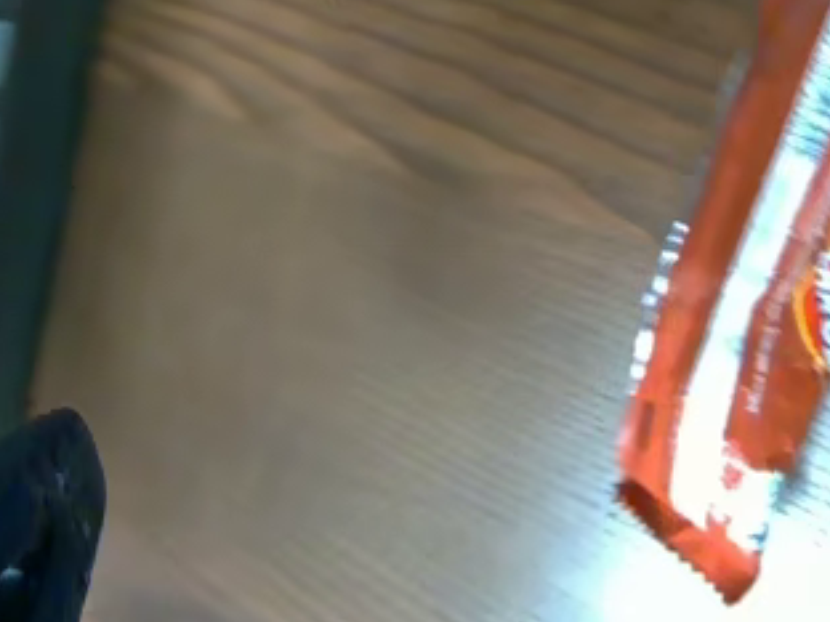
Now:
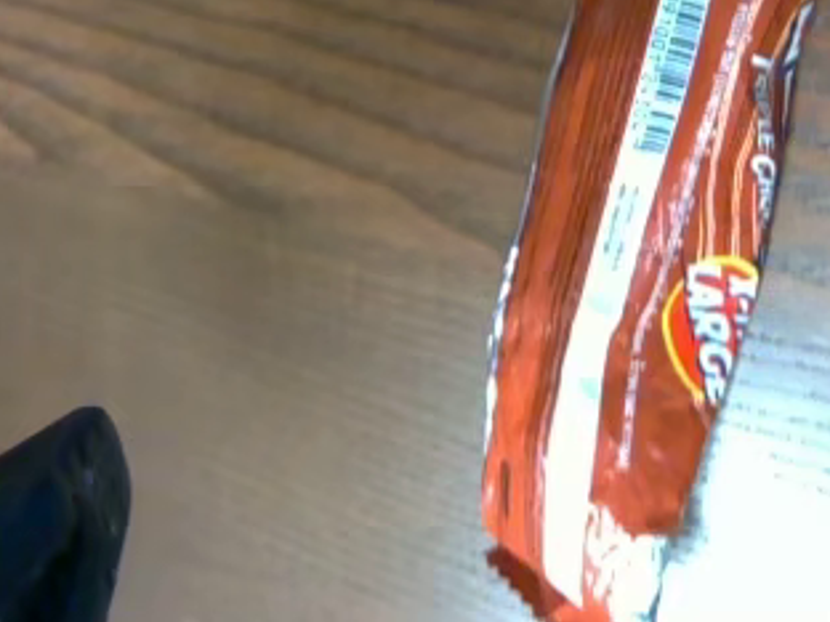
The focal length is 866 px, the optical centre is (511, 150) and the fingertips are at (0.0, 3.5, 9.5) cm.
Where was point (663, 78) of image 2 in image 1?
[822, 99]
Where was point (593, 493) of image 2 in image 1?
[727, 430]
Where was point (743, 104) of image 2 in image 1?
out of view
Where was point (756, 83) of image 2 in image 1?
out of view
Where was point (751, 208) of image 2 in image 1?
out of view
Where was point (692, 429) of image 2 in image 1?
[812, 389]
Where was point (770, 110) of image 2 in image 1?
out of view
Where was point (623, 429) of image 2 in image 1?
[756, 381]
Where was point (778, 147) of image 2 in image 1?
out of view
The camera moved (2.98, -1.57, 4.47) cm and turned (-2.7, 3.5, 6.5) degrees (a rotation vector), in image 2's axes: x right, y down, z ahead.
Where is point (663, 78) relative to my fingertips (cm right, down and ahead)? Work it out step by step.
Match in image 1: (822, 99)
Lens distortion: small
Corrected for the turn = (822, 99) rotated by (2.7, -3.5, -6.5) degrees = (755, 28)
Shift in x = 755 - 663 = 92 px
Pixels from centre = 755 - 511 = 244 px
Depth = (focal length * move right - pixels from centre * move ahead) / shift = (866 * 2.98 - 244 * 4.47) / 92 = (2580.68 - 1090.68) / 92 = 1490 / 92 = 16.2 cm
Right of the camera = (x - centre x) * depth / focal length = (663 - 511) * 16.2 / 866 = 2.8 cm
Down from the camera = (y - centre y) * depth / focal length = (78 - 150) * 16.2 / 866 = -1.3 cm
From the fingertips = (right, down, depth) - fingertips = (2.8, -1.3, 16.2) - (0.0, 3.5, 9.5) = (2.8, -4.8, 6.7) cm
Between the fingers? no
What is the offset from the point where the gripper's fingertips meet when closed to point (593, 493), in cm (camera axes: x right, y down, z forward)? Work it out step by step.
Match in image 1: (727, 430)
Lens distortion: small
Corrected for the turn = (727, 430) rotated by (2.7, -3.5, -6.5) degrees = (696, 360)
Shift in y = 360 - 493 = -133 px
Pixels from centre = 360 - 150 = 210 px
Depth = (focal length * move down - pixels from centre * move ahead) / shift = (866 * (-1.57) - 210 * 4.47) / (-133) = (-1359.62 - 938.7) / (-133) = -2298.32 / (-133) = 17.3 cm
Right of the camera = (x - centre x) * depth / focal length = (593 - 511) * 17.3 / 866 = 1.6 cm
Down from the camera = (y - centre y) * depth / focal length = (493 - 150) * 17.3 / 866 = 6.9 cm
From the fingertips = (right, down, depth) - fingertips = (1.6, 6.9, 17.3) - (0.0, 3.5, 9.5) = (1.6, 3.4, 7.8) cm
Between the fingers? no
